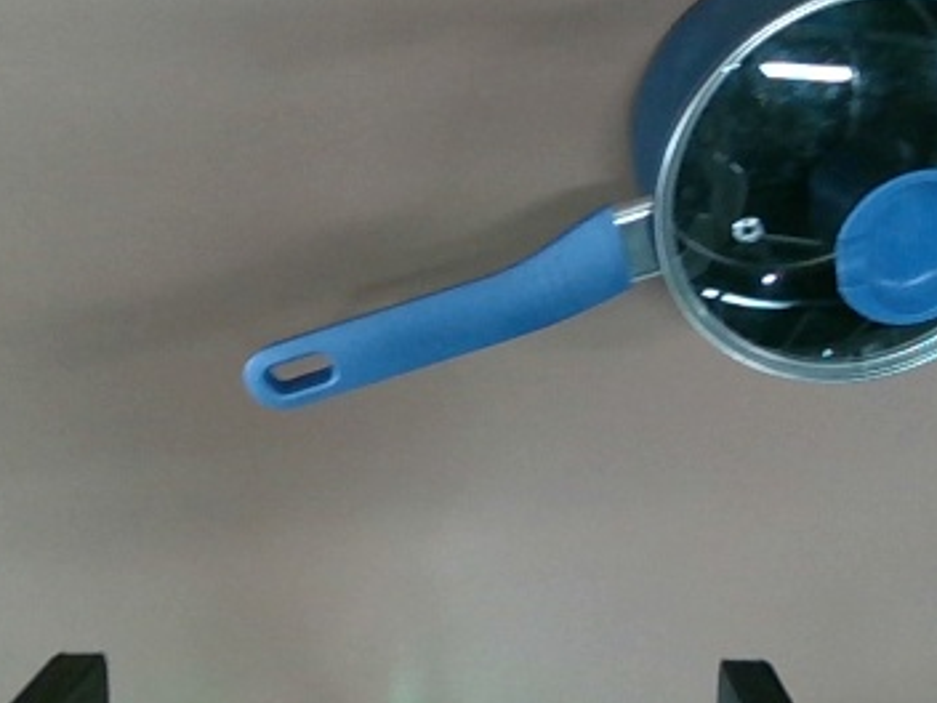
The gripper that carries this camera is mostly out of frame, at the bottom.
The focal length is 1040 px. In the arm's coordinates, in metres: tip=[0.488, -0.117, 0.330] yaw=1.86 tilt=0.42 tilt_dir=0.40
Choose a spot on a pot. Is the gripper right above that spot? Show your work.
Pot: at (853, 171)
Going straight down, the gripper lands at: (416, 64)
Gap right in the image ~ 0.167 m
Gap up in the image ~ -0.023 m
Image right, in the arm's axes = (cos(yaw), sin(yaw)) = (cos(1.86), sin(1.86)) = (-0.285, 0.958)
Image up, in the arm's axes = (-sin(yaw), cos(yaw)) = (-0.958, -0.285)
Move = gap right * image right + gap up * image up = 0.167 * (-0.285, 0.958) + (-0.023) * (-0.958, -0.285) = (-0.026, 0.167) m
Goal = tip + move = (0.488, -0.117) + (-0.026, 0.167) = (0.462, 0.050) m
Length of the move = sqrt((-0.026)**2 + 0.167**2) = 0.169 m
Lined up (within 0.02 m)? 0.169 >= 0.02, so no
